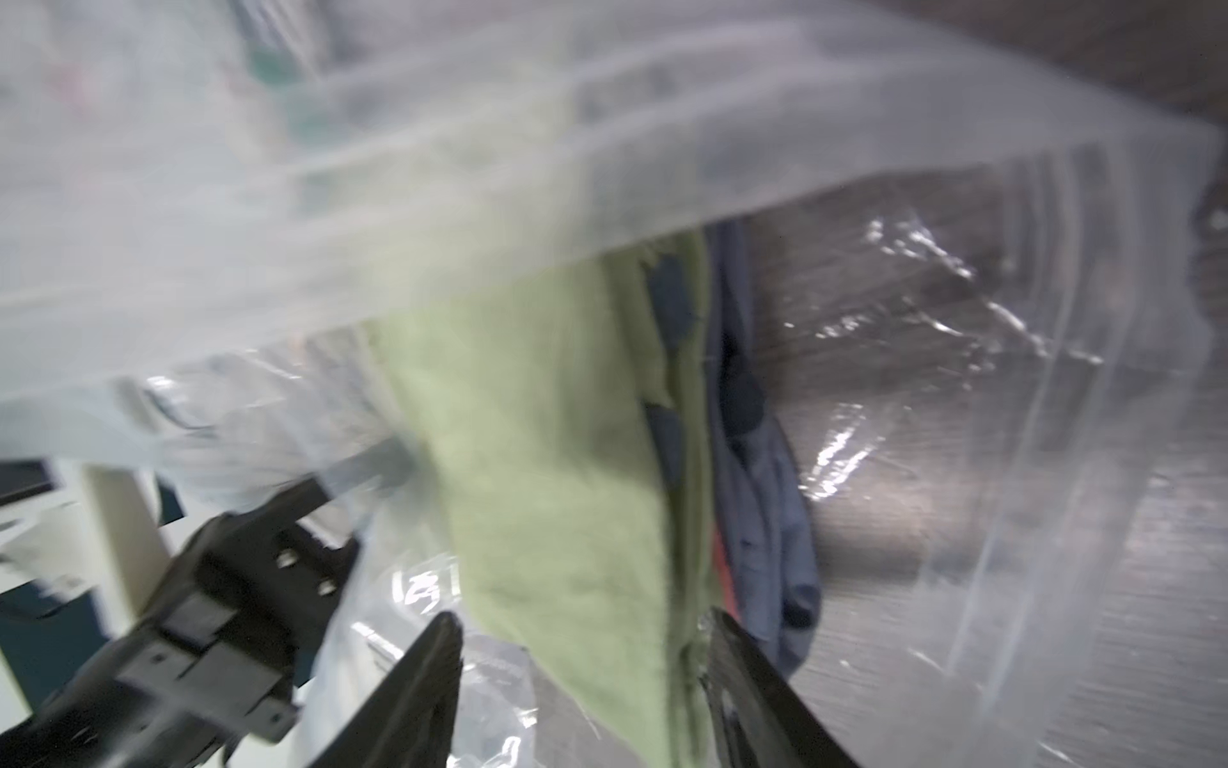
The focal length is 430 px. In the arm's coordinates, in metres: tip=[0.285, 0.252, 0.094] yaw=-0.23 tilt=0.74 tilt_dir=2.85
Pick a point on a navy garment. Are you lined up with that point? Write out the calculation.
Navy garment: at (761, 505)
Going straight down, the gripper lands at: (665, 565)
Offset right in the picture ≈ 0.010 m
Offset up in the picture ≈ 0.003 m
Picture right, in the arm's axes = (cos(yaw), sin(yaw)) = (cos(-0.23), sin(-0.23)) = (0.974, -0.228)
Picture up, in the arm's axes = (-sin(yaw), cos(yaw)) = (0.228, 0.974)
Move = offset right × picture right + offset up × picture up = 0.010 × (0.974, -0.228) + 0.003 × (0.228, 0.974) = (0.010, 0.001) m
Target = tip + move = (0.285, 0.252) + (0.010, 0.001) = (0.295, 0.253) m
Distance to move = √(0.010² + 0.001²) = 0.010 m
Lined up (within 0.02 m)? 0.010 < 0.02, so yes
